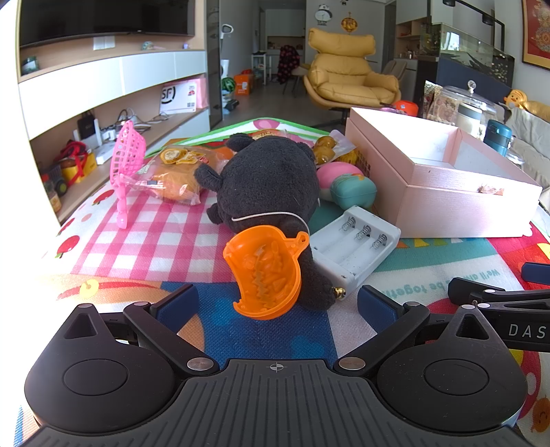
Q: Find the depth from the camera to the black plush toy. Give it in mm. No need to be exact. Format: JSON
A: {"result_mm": 156}
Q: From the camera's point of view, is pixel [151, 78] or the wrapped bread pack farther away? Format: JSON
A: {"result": "pixel [151, 78]"}
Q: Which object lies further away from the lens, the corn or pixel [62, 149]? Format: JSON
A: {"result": null}
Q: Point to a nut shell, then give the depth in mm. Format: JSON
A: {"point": null, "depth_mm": null}
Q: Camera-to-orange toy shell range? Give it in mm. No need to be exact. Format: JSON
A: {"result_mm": 134}
